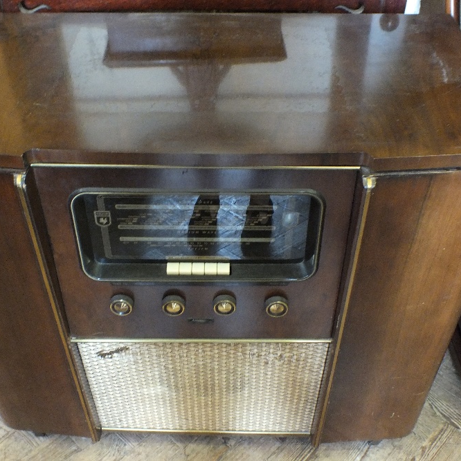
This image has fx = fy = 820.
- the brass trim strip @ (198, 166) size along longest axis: 1.7 ft
